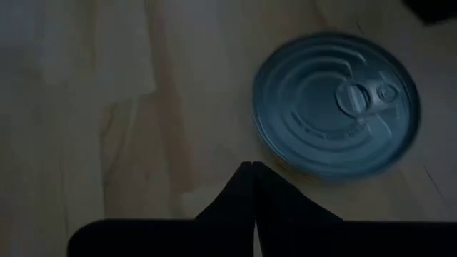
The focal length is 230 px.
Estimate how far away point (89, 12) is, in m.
0.210
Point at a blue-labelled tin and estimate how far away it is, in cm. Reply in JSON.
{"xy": [335, 97], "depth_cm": 14.8}
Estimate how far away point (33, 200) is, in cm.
15.7
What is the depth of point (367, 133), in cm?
14.3
